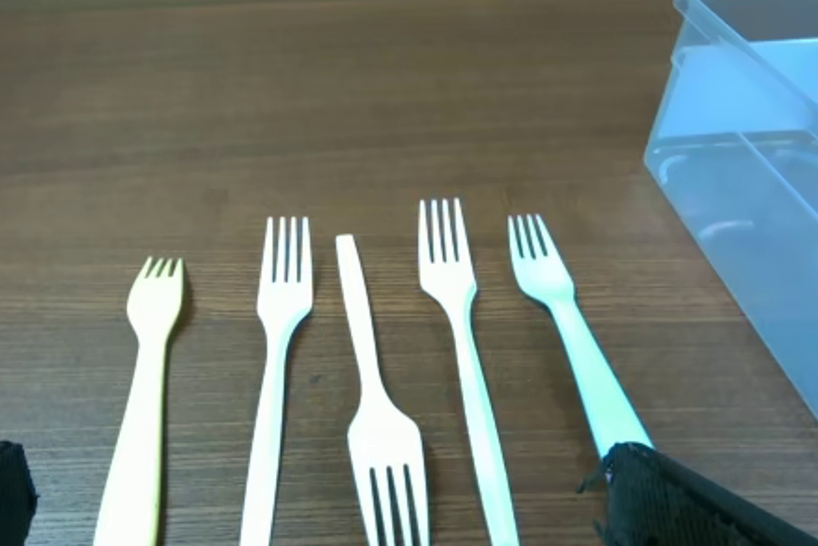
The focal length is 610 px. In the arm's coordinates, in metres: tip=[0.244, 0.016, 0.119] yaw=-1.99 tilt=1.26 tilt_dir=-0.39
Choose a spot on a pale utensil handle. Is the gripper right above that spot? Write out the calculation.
Pale utensil handle: pixel (613, 421)
Where the gripper would land: below the image
Offset right in the image ~ 0.108 m
Offset up in the image ~ 0.082 m
Image right, in the arm's axes = (cos(yaw), sin(yaw)) = (cos(-1.99), sin(-1.99)) = (-0.407, -0.913)
Image up, in the arm's axes = (-sin(yaw), cos(yaw)) = (0.913, -0.407)
Move = offset right * image right + offset up * image up = 0.108 * (-0.407, -0.913) + 0.082 * (0.913, -0.407) = (0.031, -0.132) m
Goal = tip + move = (0.244, 0.016) + (0.031, -0.132) = (0.275, -0.116) m
Length of the move = sqrt(0.031**2 + (-0.132)**2) = 0.136 m
Lined up (within 0.02 m)? 0.136 >= 0.02, so no
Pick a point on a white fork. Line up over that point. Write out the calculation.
White fork: pixel (443, 253)
Where the gripper would land: below the image
Offset right in the image ~ 0.055 m
Offset up in the image ~ 0.184 m
Image right, in the arm's axes = (cos(yaw), sin(yaw)) = (cos(-1.99), sin(-1.99)) = (-0.407, -0.913)
Image up, in the arm's axes = (-sin(yaw), cos(yaw)) = (0.913, -0.407)
Move = offset right * image right + offset up * image up = 0.055 * (-0.407, -0.913) + 0.184 * (0.913, -0.407) = (0.146, -0.125) m
Goal = tip + move = (0.244, 0.016) + (0.146, -0.125) = (0.390, -0.109) m
Length of the move = sqrt(0.146**2 + (-0.125)**2) = 0.192 m
Lined up before the move (within 0.02 m)? 0.192 >= 0.02, so no
